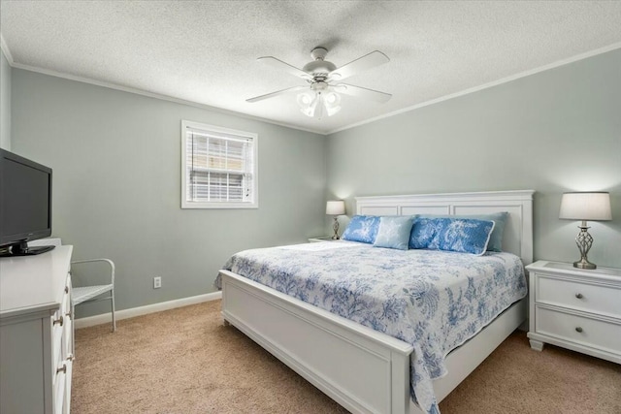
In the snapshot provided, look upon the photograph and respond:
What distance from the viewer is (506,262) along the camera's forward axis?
8.02 feet

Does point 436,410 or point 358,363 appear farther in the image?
point 358,363

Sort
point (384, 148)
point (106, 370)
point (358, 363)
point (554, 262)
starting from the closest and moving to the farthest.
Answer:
1. point (358, 363)
2. point (106, 370)
3. point (554, 262)
4. point (384, 148)

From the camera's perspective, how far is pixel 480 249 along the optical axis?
2.53 meters

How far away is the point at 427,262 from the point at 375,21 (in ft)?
5.80

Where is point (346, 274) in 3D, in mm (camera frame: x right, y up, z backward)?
(235, -438, -1875)

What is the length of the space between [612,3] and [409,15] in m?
1.24

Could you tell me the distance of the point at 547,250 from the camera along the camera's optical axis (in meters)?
2.64

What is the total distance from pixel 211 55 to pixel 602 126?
3.27 m

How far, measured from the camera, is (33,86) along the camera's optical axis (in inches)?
103

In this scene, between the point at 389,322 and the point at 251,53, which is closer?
the point at 389,322

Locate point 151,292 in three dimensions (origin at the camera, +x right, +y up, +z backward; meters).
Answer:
(-1.77, -0.95, -3.24)

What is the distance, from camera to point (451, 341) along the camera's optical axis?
163 cm

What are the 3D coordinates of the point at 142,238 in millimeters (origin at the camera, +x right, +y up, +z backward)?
(-1845, -351, -3186)

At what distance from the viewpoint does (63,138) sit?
2.75m

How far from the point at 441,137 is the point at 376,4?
6.57 ft

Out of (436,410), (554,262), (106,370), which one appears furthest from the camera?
(554,262)

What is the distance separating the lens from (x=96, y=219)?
115 inches

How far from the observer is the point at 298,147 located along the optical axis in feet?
15.0

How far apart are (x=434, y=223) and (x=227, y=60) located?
97.8 inches

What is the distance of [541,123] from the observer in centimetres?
268

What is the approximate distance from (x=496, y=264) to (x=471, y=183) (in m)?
1.15

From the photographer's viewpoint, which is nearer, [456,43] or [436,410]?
[436,410]
